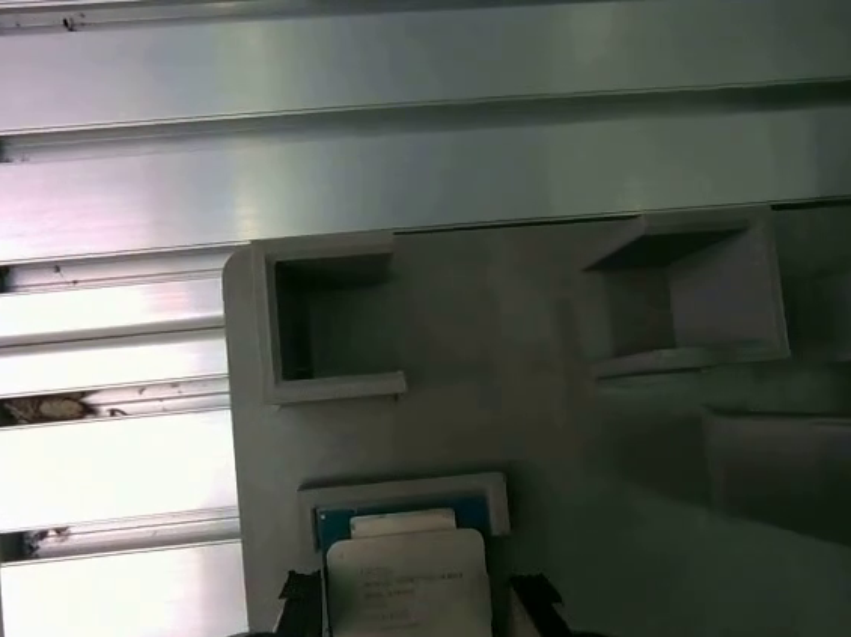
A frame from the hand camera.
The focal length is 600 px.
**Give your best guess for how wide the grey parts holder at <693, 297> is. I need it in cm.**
about 4.7cm

